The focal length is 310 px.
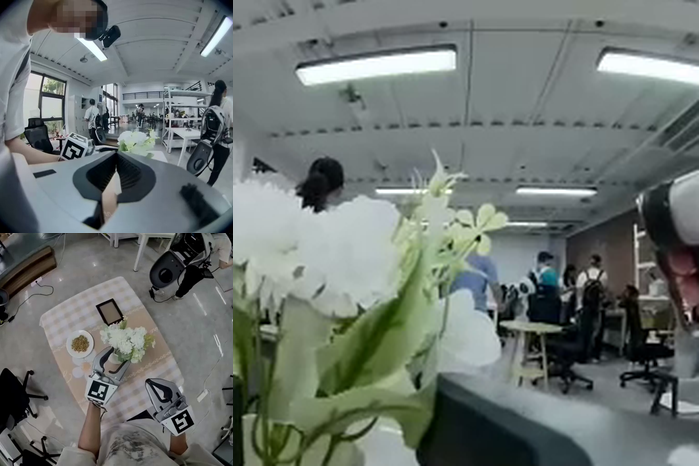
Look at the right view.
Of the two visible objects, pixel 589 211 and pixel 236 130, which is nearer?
pixel 236 130

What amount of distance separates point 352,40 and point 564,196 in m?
4.311

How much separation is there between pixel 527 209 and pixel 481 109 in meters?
2.517

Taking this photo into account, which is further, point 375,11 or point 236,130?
point 236,130

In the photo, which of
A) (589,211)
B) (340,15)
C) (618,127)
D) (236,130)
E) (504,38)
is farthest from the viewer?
(589,211)

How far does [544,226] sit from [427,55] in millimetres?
4319

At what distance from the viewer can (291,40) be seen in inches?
69.29

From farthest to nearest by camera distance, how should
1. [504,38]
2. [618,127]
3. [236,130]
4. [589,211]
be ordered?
[589,211], [618,127], [236,130], [504,38]

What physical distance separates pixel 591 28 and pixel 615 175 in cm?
346.8

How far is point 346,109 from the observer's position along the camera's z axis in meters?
3.092

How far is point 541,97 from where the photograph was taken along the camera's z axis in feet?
10.480

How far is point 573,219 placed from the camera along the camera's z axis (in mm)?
5802

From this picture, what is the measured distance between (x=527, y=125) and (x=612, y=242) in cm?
311.1

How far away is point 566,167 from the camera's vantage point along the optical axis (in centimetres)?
509.7

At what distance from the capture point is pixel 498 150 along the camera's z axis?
14.513 feet

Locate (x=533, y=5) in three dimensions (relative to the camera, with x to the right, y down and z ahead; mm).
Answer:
(527, -1412, 1867)

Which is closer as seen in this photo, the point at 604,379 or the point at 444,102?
the point at 444,102

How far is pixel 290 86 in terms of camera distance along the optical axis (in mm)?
2548

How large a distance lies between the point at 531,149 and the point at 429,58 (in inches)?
103.54

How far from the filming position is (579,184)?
225.46 inches

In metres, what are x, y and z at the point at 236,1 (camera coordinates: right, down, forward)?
(-1.416, -1.670, 1.474)

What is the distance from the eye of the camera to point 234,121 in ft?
8.997

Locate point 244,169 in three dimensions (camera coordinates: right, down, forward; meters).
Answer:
(-2.523, -0.782, 3.014)
